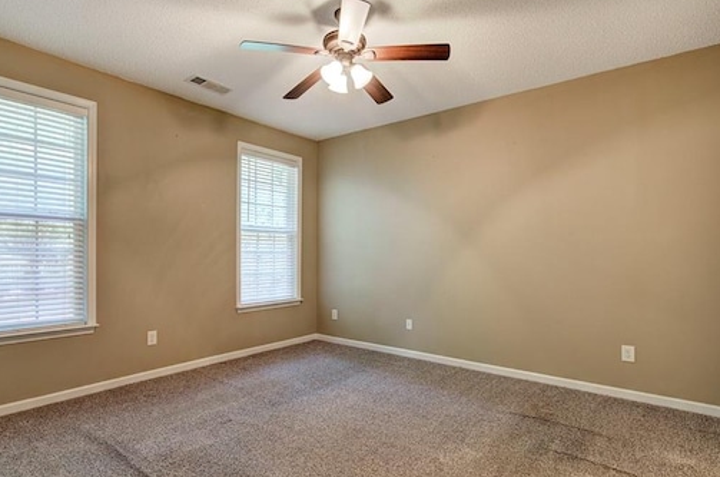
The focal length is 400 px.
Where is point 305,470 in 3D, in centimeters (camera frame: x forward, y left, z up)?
(208, 29, -124)

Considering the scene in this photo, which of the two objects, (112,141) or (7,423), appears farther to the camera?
(112,141)

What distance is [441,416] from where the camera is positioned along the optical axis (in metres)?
2.87

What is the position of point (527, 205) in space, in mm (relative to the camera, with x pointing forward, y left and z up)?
(3796, -1520, 291)

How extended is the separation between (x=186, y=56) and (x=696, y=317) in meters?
4.25

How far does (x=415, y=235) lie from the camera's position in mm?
4467

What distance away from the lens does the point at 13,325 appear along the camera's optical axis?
9.03ft

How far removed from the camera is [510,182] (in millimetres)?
3890

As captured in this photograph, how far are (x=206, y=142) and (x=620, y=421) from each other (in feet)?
13.9

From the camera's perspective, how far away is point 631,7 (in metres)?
2.62

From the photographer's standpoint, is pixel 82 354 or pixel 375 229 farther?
pixel 375 229

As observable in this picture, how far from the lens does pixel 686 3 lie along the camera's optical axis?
102 inches

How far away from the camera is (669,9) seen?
2.65 m

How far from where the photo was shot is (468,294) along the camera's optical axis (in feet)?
13.4

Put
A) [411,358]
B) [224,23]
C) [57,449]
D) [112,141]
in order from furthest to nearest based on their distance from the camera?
1. [411,358]
2. [112,141]
3. [224,23]
4. [57,449]

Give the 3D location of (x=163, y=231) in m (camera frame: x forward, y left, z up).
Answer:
(3.70, 1.84, 0.06)

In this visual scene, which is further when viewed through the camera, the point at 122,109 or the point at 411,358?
the point at 411,358

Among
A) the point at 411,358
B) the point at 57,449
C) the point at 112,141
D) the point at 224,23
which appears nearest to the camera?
the point at 57,449

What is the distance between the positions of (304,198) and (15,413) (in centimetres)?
352

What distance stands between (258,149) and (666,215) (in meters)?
3.85

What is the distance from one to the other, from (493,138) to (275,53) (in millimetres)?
2172

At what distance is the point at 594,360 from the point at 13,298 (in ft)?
14.8

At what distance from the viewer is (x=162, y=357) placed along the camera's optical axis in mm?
3649
